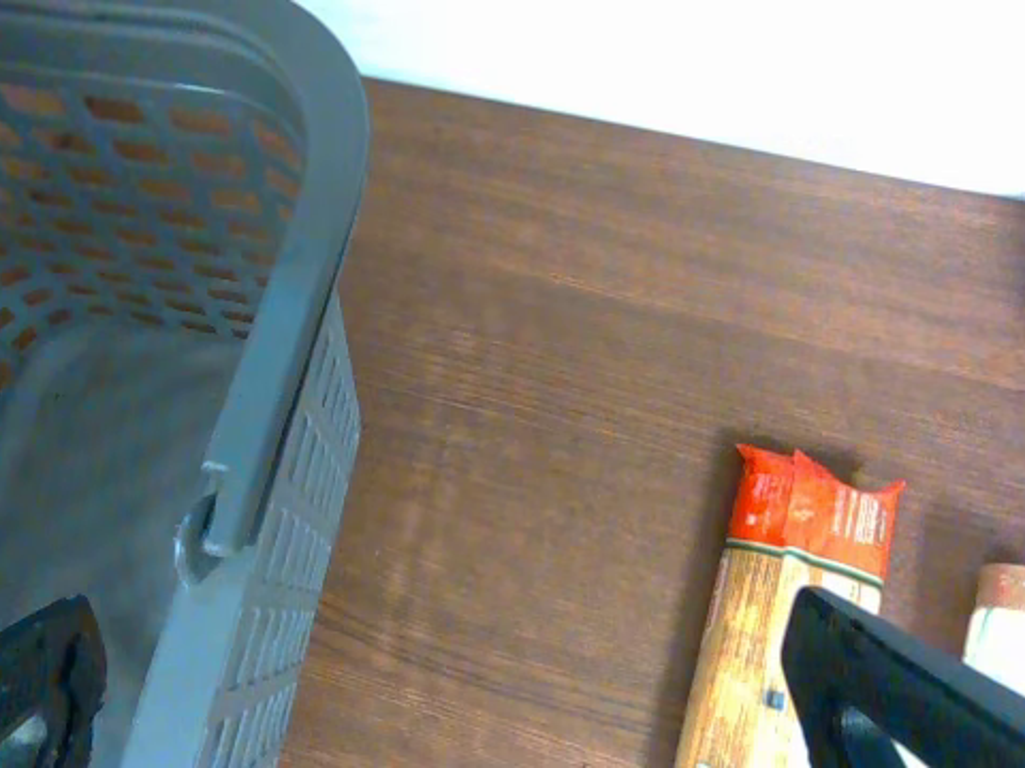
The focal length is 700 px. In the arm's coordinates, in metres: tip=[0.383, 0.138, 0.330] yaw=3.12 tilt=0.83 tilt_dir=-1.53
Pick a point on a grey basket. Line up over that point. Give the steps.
Grey basket: at (65, 171)
Spot straight below the gripper: (484, 652)
Offset right in the image ≈ -0.185 m
Offset up in the image ≈ 0.199 m
Image right, in the arm's axes = (cos(yaw), sin(yaw)) = (cos(3.12), sin(3.12)) = (-1.000, 0.022)
Image up, in the arm's axes = (-sin(yaw), cos(yaw)) = (-0.022, -1.000)
Move = offset right * image right + offset up * image up = -0.185 * (-1.000, 0.022) + 0.199 * (-0.022, -1.000) = (0.181, -0.203) m
Goal = tip + move = (0.383, 0.138) + (0.181, -0.203) = (0.564, -0.065) m
Distance to move = sqrt(0.181^2 + (-0.203)^2) = 0.272 m
Lined up already (within 0.02 m)? 0.272 >= 0.02, so no
